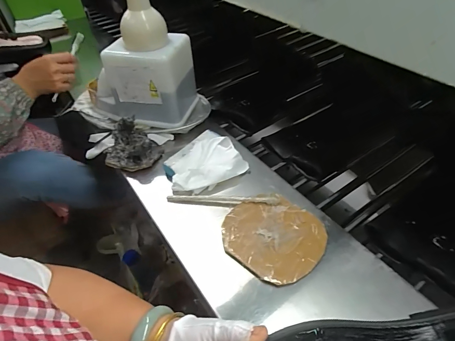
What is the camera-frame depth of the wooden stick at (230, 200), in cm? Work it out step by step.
Edge pixels: (166, 199), (280, 201)
Actual size across the line of sight ≈ 19.7 cm
Size in pixels = sqrt((280 - 166)^2 + (201 - 199)^2) = 114 px
Focal length ≈ 300 px
Distance from the camera = focal length * actual size / size in pixels = 300 * 19.7 / 114 = 51.8 cm
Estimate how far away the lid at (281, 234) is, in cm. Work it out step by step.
Edge pixels: (233, 207), (313, 268)
Actual size across the line of sight ≈ 15.9 cm
Size in pixels = sqrt((313 - 233)^2 + (268 - 207)^2) = 101 px
Distance from the camera = focal length * actual size / size in pixels = 300 * 15.9 / 101 = 47.2 cm
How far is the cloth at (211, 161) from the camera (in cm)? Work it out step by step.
Edge pixels: (172, 188), (241, 154)
Actual size across the line of sight ≈ 14.9 cm
Size in pixels = sqrt((241 - 172)^2 + (188 - 154)^2) = 77 px
Distance from the camera = focal length * actual size / size in pixels = 300 * 14.9 / 77 = 58.1 cm
